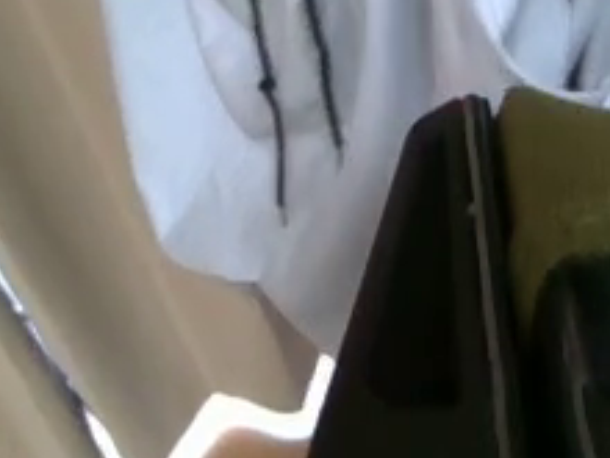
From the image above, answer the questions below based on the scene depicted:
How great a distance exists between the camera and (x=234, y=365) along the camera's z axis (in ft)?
3.475

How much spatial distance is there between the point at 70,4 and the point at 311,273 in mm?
292

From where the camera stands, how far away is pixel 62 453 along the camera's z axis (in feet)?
3.292

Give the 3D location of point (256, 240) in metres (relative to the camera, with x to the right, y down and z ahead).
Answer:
(-0.028, 0.006, 0.589)

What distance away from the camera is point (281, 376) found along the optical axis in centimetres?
109.6

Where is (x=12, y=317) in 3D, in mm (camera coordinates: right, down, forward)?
(-258, 77, 856)

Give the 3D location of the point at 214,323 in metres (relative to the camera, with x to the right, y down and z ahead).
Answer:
(-0.092, 0.099, 1.002)

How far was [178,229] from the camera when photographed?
0.652 meters

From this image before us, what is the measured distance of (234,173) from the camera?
60.6cm

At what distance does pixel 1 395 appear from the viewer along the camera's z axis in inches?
36.03

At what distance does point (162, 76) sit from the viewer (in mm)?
626

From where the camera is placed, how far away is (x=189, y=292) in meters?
0.960

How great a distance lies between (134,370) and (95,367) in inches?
1.93

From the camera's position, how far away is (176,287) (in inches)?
37.37
